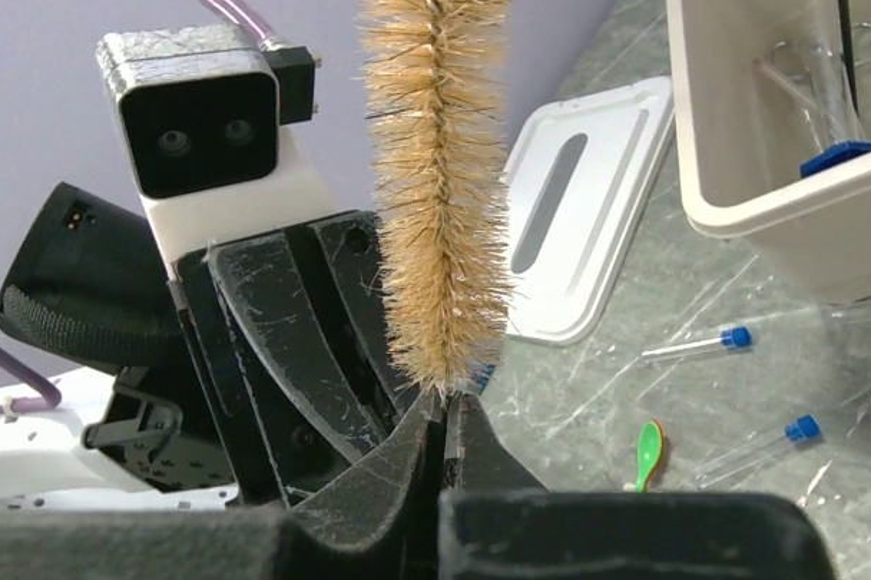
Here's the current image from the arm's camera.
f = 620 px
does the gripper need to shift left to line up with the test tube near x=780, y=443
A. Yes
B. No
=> B
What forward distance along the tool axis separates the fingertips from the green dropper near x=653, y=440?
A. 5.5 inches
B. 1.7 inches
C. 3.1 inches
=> A
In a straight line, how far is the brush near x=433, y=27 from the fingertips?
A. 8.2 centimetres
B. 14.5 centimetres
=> A
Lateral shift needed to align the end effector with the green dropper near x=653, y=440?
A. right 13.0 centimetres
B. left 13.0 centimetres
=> A
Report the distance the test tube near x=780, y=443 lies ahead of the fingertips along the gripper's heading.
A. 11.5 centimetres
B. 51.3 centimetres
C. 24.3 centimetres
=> A
